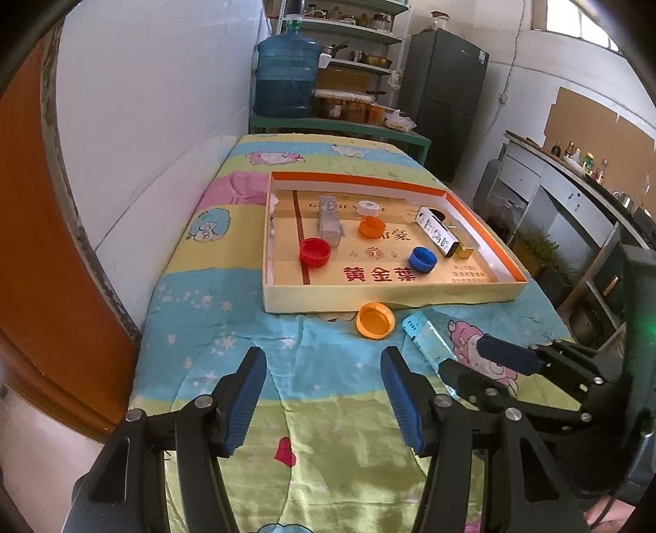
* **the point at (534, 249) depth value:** 101.0cm.
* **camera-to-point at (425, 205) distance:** 39.1cm.
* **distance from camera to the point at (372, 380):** 16.9cm.
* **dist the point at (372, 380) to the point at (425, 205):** 33.2cm.
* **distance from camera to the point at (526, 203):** 104.0cm.
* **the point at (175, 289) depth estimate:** 20.1cm.
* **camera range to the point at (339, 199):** 35.0cm.
